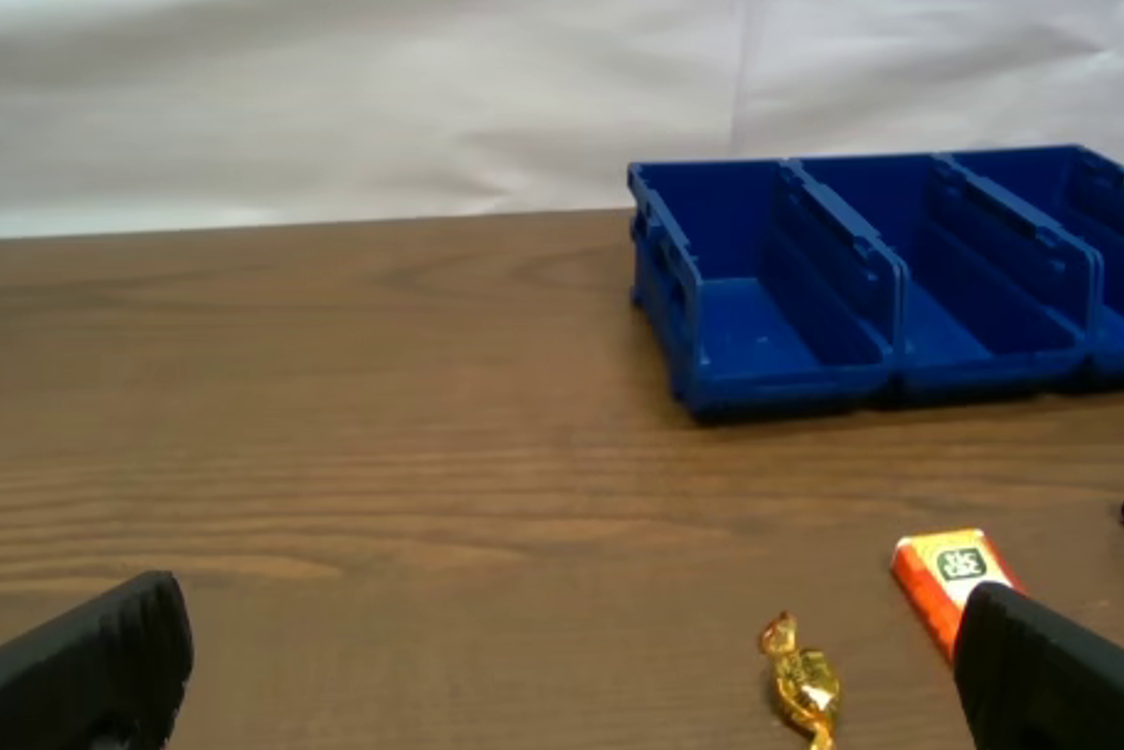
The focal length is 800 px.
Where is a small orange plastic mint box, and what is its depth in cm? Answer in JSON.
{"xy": [948, 559], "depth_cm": 30.0}
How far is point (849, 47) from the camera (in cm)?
56.6
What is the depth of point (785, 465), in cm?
36.8
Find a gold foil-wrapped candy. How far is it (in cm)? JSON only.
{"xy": [805, 677], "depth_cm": 26.2}
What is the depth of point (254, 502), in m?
0.349
